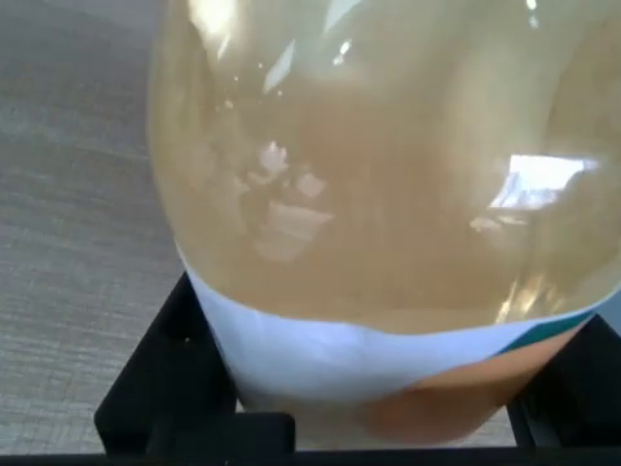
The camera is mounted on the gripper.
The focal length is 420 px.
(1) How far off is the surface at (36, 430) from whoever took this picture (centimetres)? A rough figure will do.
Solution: The camera is separated from the surface at (36, 430) by 15 cm.
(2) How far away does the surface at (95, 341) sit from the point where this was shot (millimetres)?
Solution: Measured from the camera, the surface at (95, 341) is 168 mm away.
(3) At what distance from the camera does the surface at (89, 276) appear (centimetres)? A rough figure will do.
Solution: The estimated depth of the surface at (89, 276) from the camera is 18 cm.
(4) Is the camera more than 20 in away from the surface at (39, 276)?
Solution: No.
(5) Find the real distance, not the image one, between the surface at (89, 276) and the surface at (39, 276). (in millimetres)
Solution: The straight-line distance between the surface at (89, 276) and the surface at (39, 276) is 19 mm.
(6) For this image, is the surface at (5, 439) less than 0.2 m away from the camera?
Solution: Yes.
